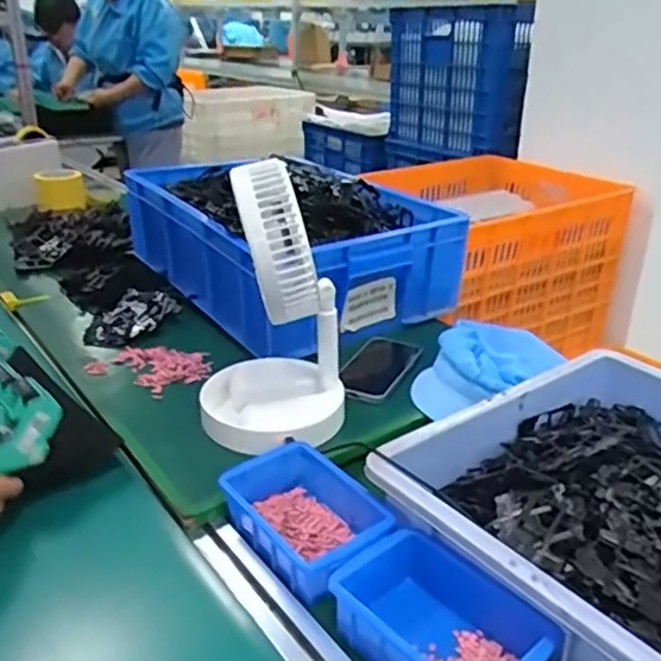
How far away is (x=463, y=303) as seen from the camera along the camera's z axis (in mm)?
1286

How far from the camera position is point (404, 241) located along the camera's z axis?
865mm

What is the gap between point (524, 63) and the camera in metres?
1.534

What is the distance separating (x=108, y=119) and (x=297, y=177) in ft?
4.396

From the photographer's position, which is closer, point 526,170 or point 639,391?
point 639,391

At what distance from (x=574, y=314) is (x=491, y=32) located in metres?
0.671

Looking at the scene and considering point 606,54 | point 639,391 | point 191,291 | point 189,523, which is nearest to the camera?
point 189,523

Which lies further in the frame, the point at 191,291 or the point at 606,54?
the point at 606,54

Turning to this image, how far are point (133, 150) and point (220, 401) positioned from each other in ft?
5.265

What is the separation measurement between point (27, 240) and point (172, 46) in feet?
3.304

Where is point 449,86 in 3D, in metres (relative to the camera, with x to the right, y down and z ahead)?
(0.298, -0.610, 1.694)

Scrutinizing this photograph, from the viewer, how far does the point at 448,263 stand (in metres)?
0.935

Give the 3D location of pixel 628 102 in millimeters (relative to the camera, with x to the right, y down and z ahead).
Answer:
(697, -533, 1589)

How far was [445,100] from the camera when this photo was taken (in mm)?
1738

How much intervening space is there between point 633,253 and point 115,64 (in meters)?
1.483

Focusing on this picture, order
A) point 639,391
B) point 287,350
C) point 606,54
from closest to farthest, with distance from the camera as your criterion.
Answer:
point 639,391 < point 287,350 < point 606,54

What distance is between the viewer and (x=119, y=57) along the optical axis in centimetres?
192.6

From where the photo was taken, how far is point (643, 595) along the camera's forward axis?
0.482m

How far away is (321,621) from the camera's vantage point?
543 mm

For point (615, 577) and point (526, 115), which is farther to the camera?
point (526, 115)

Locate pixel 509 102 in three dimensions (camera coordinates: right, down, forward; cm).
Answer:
(42.2, -53.7, 160.1)

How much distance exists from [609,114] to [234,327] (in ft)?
3.807

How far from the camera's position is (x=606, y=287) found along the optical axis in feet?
4.956
